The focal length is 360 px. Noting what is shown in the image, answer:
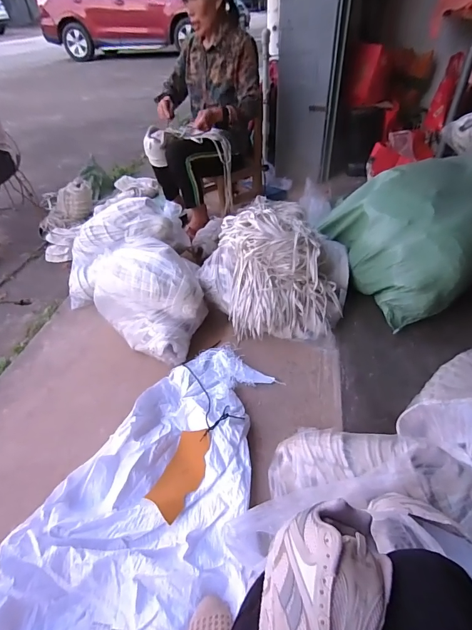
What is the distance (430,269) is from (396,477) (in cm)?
73.9

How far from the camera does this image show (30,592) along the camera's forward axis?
71.0cm

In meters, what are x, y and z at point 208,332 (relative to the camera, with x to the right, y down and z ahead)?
(-0.110, 0.076, 1.449)

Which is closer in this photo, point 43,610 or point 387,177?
point 43,610

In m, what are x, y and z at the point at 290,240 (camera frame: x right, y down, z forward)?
(0.186, -0.245, 1.255)

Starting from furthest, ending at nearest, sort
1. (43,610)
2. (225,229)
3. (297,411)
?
1. (225,229)
2. (297,411)
3. (43,610)

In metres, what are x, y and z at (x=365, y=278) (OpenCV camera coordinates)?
(0.483, -0.129, 1.368)

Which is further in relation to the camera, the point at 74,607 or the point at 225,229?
the point at 225,229

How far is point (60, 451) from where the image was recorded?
1052 millimetres

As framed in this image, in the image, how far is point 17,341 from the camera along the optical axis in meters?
1.526

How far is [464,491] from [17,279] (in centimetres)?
215.1

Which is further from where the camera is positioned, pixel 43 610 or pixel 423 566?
pixel 43 610

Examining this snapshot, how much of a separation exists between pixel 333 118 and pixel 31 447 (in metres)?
2.355

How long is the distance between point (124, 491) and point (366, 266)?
109.5 centimetres

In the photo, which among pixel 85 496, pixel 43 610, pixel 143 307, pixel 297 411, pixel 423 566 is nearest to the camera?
pixel 423 566

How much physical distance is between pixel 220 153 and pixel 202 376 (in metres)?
1.231

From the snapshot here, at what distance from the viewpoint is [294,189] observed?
8.623 ft

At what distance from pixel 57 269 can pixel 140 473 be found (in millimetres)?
1480

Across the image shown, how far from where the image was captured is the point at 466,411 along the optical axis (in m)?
0.814

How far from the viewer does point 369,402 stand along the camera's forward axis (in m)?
1.065

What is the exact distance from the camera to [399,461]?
2.488 feet

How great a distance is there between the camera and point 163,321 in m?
1.276

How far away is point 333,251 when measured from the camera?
1.453 meters
